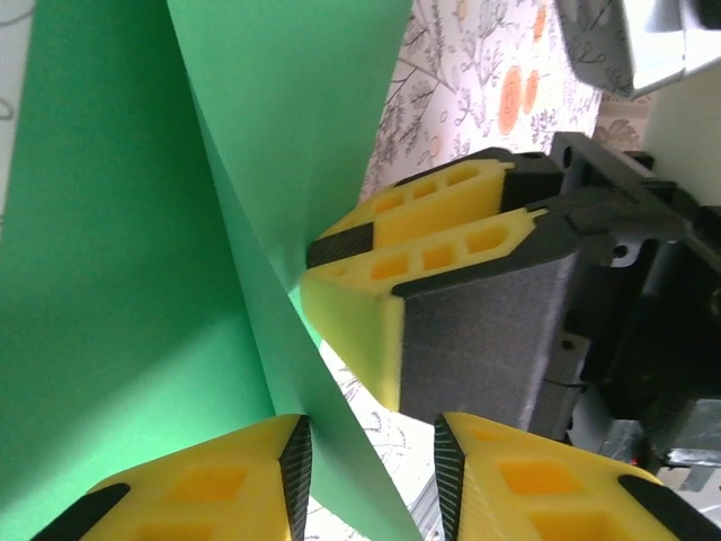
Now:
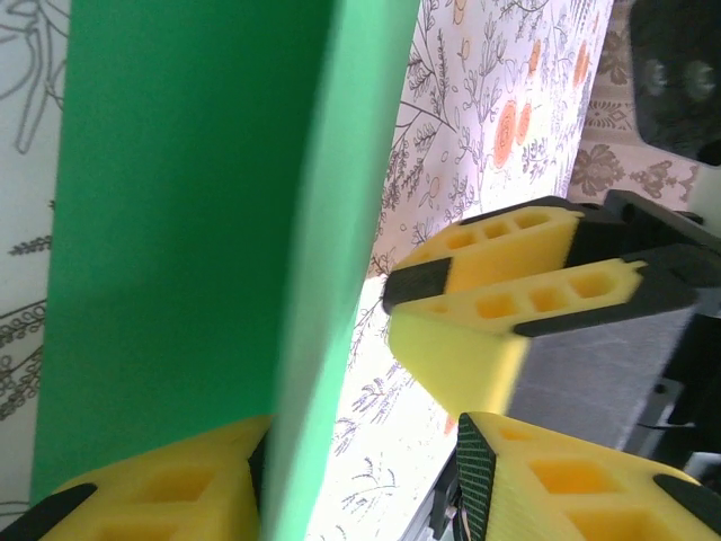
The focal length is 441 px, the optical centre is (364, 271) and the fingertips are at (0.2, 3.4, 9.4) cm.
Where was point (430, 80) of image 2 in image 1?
[424, 38]
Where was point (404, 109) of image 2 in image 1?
[400, 66]
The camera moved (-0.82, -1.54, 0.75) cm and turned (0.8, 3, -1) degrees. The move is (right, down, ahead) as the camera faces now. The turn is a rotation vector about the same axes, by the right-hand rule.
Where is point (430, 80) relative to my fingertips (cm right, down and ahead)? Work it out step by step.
Match in image 1: (424, 38)
Lens distortion: small
Corrected for the turn = (424, 38) rotated by (-0.8, -3, 1) degrees = (404, 48)
Parallax in y = 48 - 80 = -32 px
Pixels from centre = 48 - 271 = -223 px
Depth = (focal length * move down - pixels from centre * move ahead) / parallax = (441 * (-1.54) - (-223) * 0.75) / (-32) = (-679.14 - (-167.25)) / (-32) = -511.89 / (-32) = 16.0 cm
Right of the camera = (x - centre x) * depth / focal length = (430 - 364) * 16.0 / 441 = 2.4 cm
Down from the camera = (y - centre y) * depth / focal length = (80 - 271) * 16.0 / 441 = -6.9 cm
Offset = (right, down, depth) - fingertips = (2.4, -6.9, 16.0) - (0.2, 3.4, 9.4) = (2.2, -10.3, 6.6) cm
Would closing now pinch that exact spot? no
